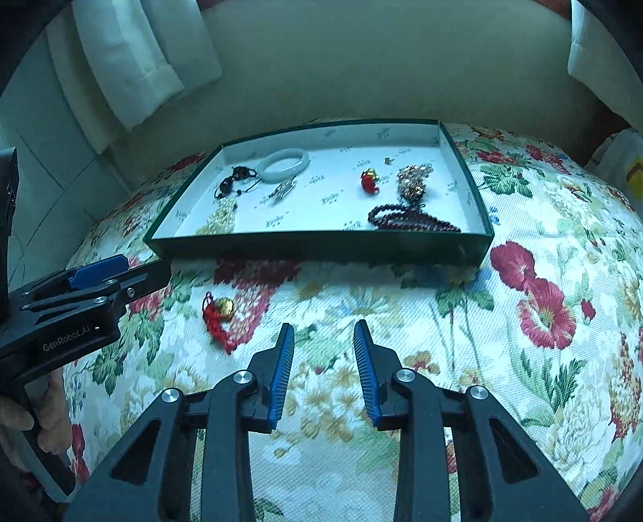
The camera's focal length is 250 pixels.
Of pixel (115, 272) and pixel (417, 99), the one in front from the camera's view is pixel (115, 272).
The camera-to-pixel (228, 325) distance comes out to one hundred seventy-nine millimetres.
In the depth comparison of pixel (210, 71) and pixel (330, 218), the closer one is pixel (330, 218).
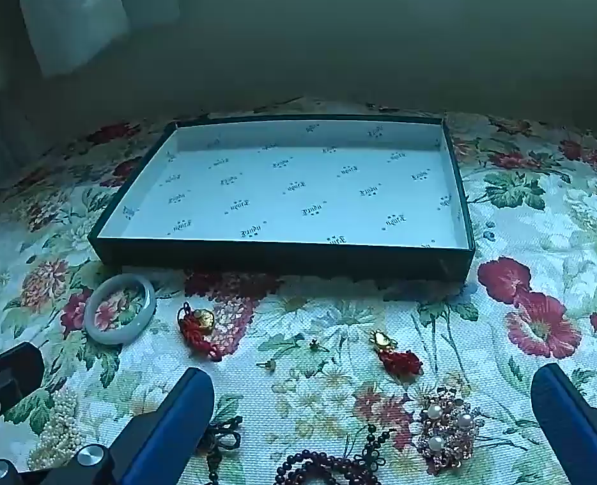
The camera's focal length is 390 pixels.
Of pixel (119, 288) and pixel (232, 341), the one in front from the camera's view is pixel (232, 341).
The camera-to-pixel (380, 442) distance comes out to two hundred four millimetres.
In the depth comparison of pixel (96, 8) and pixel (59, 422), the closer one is pixel (59, 422).
